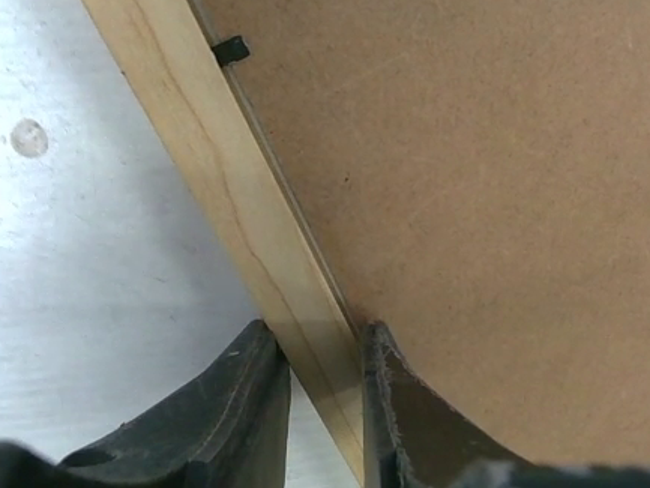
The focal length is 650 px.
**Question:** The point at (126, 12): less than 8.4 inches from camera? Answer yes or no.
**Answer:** Yes

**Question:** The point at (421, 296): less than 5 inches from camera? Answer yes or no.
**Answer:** No

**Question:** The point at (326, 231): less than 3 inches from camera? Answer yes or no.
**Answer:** No

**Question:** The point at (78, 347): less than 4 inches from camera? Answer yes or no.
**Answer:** No

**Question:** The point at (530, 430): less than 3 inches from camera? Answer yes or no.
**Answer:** No

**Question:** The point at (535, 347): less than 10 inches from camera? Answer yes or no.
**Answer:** Yes

